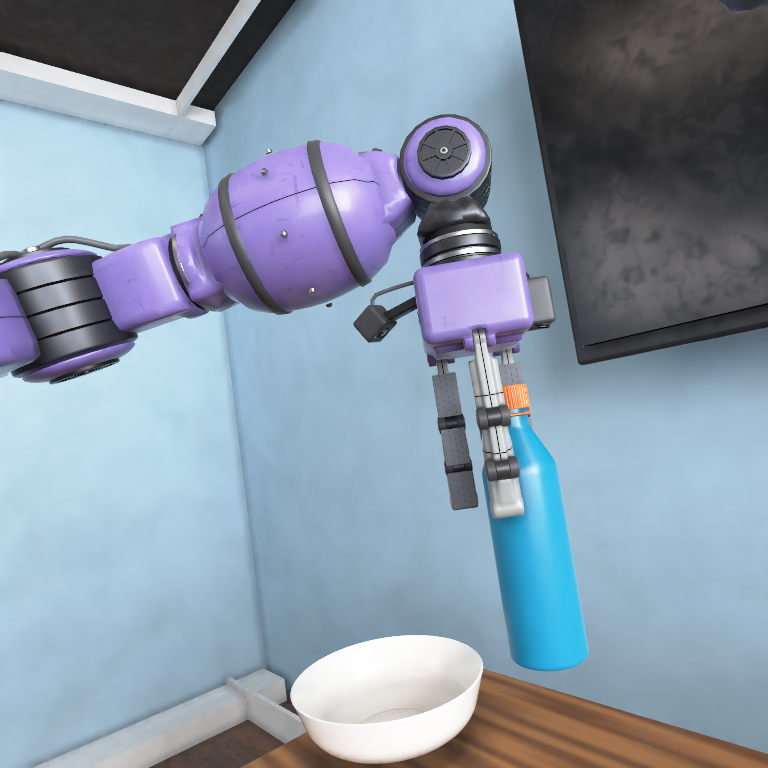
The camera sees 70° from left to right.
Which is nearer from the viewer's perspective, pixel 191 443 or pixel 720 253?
pixel 720 253

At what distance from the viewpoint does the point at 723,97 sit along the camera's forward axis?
0.885 metres

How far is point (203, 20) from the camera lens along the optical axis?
7.602 feet

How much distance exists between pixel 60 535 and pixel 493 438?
249.3cm

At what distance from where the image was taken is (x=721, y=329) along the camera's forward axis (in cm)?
92.7

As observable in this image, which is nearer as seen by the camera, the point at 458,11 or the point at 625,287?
the point at 625,287

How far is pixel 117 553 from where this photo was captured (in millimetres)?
2450

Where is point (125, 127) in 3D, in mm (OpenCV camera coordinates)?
(-1297, -1287, 2767)

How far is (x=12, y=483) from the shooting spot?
2.247 m

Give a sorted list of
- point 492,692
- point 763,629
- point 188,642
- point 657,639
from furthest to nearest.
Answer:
1. point 188,642
2. point 657,639
3. point 763,629
4. point 492,692

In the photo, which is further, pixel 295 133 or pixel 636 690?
pixel 295 133

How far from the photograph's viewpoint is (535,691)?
0.801m

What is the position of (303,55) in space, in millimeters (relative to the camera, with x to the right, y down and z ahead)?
(-330, -1347, 2261)

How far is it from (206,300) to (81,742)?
8.556 ft

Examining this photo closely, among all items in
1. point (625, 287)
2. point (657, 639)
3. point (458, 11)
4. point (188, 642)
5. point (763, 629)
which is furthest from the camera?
point (188, 642)

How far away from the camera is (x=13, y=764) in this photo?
82.97 inches

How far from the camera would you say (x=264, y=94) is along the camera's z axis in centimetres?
251.4

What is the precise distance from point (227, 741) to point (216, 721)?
0.365 feet

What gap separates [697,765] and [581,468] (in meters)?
0.856

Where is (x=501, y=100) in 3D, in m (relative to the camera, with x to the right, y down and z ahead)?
(0.327, -0.790, 1.537)

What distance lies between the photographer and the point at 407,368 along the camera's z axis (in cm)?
188.5

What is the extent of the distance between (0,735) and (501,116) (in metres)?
2.801

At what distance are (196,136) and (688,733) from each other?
3167mm
